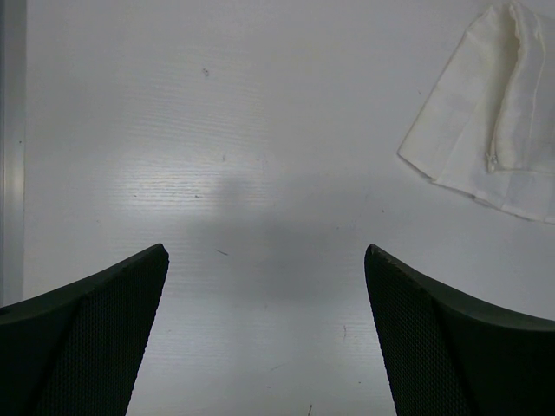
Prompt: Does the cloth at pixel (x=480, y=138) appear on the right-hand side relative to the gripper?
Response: yes

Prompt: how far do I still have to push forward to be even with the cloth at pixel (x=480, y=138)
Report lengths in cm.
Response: 20.6

